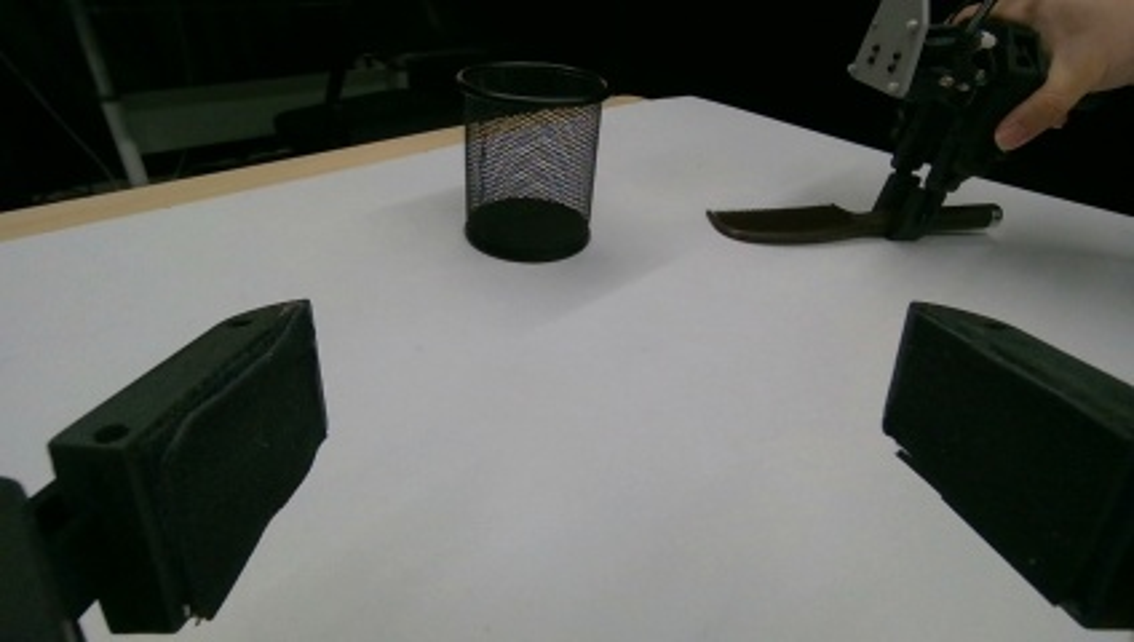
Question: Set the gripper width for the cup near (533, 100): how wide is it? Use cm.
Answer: 7.5

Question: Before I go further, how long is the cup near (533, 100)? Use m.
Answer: 0.127

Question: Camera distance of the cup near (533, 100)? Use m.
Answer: 0.298

